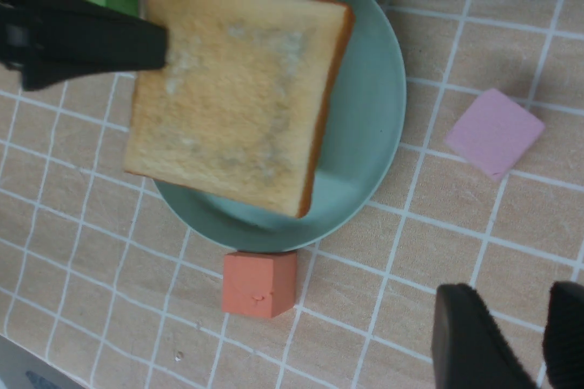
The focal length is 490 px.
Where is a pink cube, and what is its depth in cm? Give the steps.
Pixel: (495, 131)
Opposite edges: (471, 163), (517, 104)
Size in the image = √((517 - 471)² + (163 - 104)²) = 75 px
Real size ≈ 3.6 cm
Depth = focal length × real size / size in the image = 490 × 3.6 / 75 = 23.5 cm
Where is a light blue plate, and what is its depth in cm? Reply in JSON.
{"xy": [243, 227], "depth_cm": 33.0}
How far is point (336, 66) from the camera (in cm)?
27.3
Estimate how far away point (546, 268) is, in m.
0.27
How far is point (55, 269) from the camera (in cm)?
39.5
